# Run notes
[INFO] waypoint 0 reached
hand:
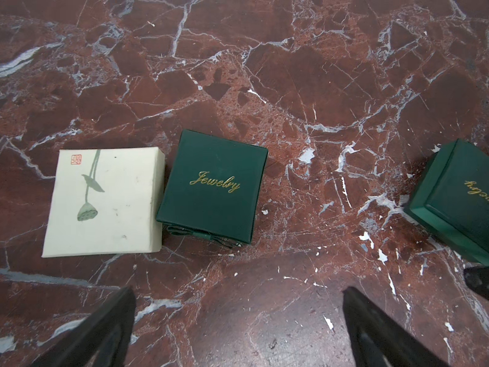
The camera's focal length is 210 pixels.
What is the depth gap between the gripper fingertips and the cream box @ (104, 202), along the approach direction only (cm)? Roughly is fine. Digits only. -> 9
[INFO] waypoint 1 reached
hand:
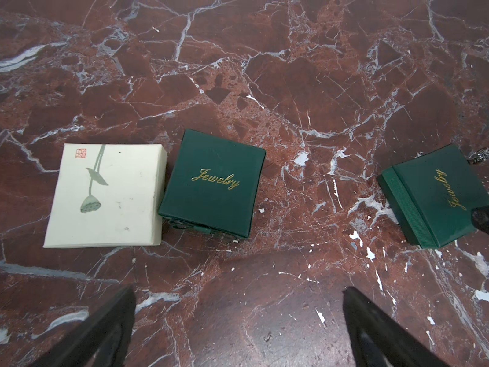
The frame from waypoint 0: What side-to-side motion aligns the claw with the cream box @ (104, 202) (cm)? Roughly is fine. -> left: 12
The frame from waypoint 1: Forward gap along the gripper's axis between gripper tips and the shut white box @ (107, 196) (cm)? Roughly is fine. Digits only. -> 9
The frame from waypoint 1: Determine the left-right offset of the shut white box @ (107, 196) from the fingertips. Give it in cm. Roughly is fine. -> left: 12
